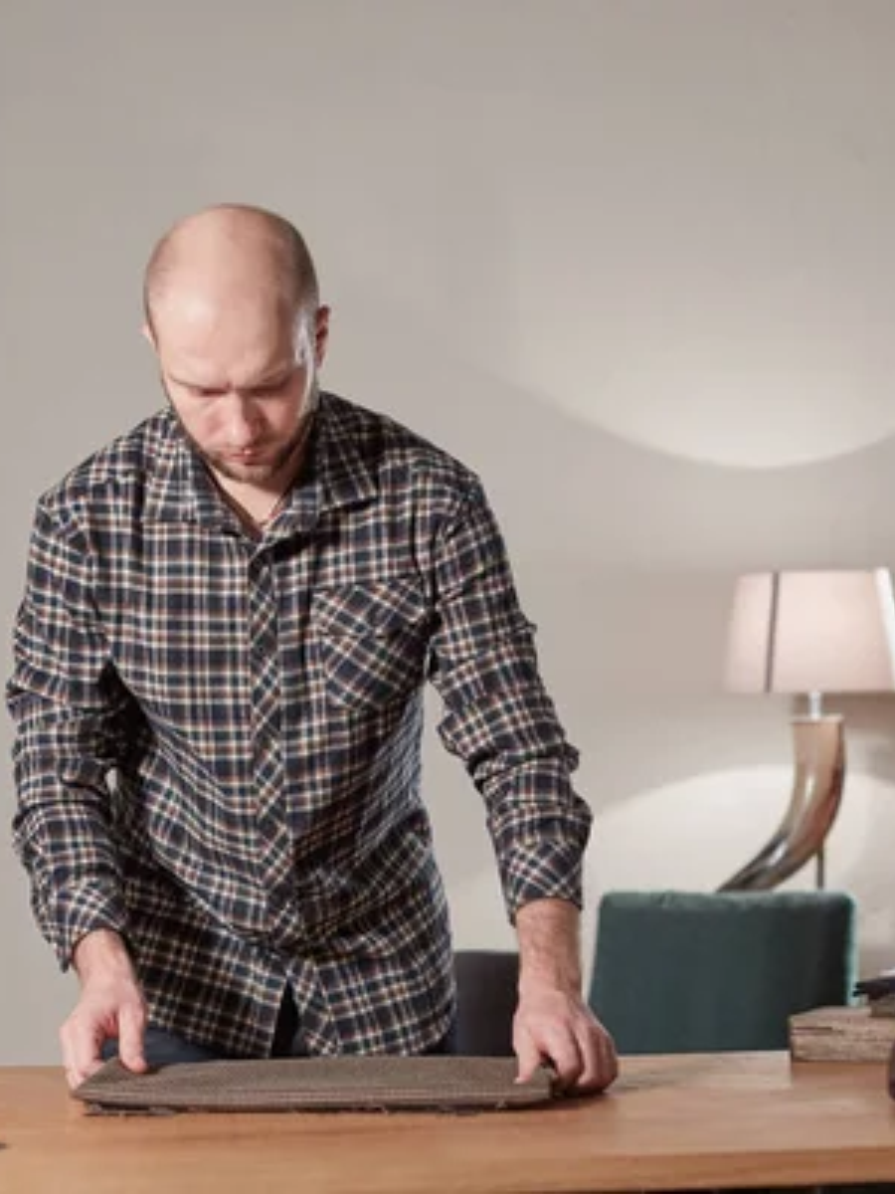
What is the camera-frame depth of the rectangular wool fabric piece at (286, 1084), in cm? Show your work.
Opposite edges: (82, 1084), (557, 1084)
True size across the line of sight ≈ 38.8 cm
Size in pixels = 557 - 82 = 475 px
Focal length ≈ 2250 px
Depth = focal length × true size / size in pixels = 2250 × 38.8 / 475 = 183.8 cm
